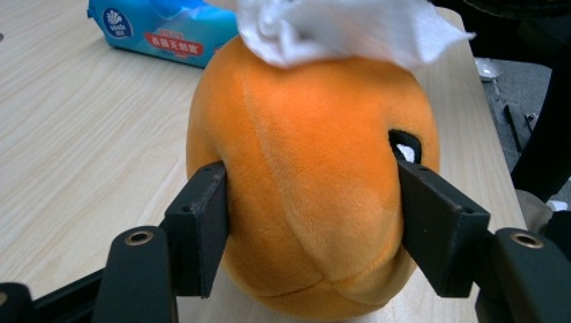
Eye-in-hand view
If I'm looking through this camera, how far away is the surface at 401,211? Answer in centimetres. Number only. 8.5
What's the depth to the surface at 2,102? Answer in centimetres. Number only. 24.5
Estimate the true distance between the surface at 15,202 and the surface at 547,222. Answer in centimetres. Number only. 46.0
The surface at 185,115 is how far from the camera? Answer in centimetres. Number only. 23.8
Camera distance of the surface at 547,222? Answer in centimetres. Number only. 30.2
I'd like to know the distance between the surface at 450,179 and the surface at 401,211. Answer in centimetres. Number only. 14.0
